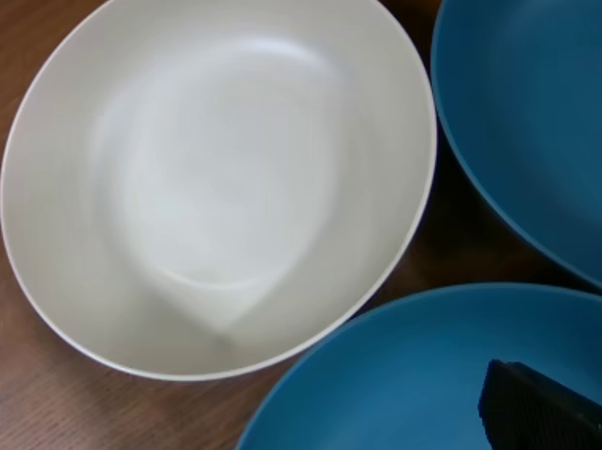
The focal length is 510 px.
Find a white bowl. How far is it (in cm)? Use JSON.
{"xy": [221, 153], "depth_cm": 27.6}
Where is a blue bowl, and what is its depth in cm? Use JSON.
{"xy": [596, 47], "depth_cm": 24.4}
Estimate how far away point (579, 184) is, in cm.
22.5
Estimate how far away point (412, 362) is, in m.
0.210
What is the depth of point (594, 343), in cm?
18.3
